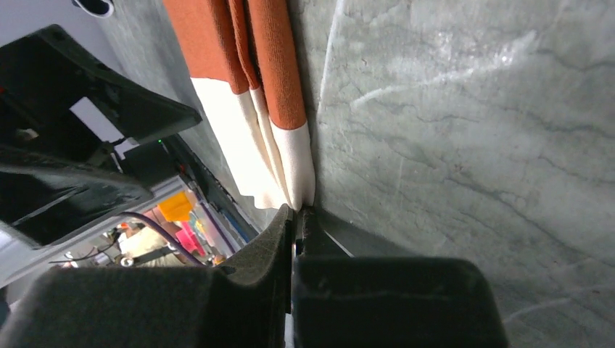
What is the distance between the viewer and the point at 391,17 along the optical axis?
6.2 cm

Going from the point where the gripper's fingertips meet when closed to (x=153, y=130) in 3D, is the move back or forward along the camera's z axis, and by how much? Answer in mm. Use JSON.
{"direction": "forward", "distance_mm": 108}

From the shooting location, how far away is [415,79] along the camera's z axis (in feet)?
0.21

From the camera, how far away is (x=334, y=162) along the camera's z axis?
0.11 metres

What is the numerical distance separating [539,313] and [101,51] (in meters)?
0.72

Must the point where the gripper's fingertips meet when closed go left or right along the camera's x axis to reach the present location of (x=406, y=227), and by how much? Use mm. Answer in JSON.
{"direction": "right", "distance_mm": 33}

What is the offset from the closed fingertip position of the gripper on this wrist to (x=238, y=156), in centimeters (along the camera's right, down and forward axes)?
(-3.1, -2.7, 0.6)

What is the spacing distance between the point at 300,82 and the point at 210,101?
0.06 metres

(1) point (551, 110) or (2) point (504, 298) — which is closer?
(1) point (551, 110)

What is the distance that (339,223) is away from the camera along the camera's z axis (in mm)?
131

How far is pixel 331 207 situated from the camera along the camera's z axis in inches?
5.11

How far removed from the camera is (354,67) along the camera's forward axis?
0.08 meters

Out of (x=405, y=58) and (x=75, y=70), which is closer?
(x=405, y=58)

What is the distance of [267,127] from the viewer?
119 mm

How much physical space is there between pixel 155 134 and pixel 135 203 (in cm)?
8.8

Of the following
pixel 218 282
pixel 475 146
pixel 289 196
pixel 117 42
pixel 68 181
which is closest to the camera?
pixel 218 282

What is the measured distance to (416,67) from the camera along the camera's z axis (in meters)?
0.06

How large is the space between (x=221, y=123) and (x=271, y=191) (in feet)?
0.13

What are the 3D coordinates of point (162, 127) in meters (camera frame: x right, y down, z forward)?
(-0.123, -0.037, 0.254)

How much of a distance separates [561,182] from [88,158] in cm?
29.7

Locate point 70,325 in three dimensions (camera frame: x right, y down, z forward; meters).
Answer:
(-0.024, 0.015, 0.030)

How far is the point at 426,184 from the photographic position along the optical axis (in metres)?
0.08

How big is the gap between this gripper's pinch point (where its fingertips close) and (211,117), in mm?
63

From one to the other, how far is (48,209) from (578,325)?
0.818 ft

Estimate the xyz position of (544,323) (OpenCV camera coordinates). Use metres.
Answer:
(0.051, 0.033, 0.068)

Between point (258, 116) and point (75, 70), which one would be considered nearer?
point (258, 116)

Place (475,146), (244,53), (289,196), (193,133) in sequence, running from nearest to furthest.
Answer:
(475,146), (244,53), (289,196), (193,133)
